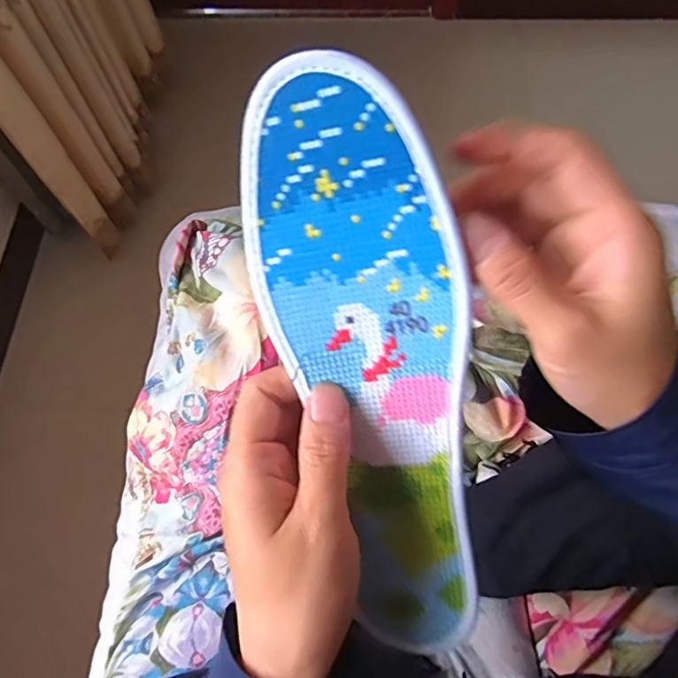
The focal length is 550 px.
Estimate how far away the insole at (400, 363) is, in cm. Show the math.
Endpoints: (287, 56), (472, 625)
Real span ≈ 23.4 cm
Span in the image = sqrt((472 - 287)^2 + (625 - 56)^2) = 598 px
Distance from the camera = focal length * real span / span in the image = 550 * 23.4 / 598 = 21.5 cm
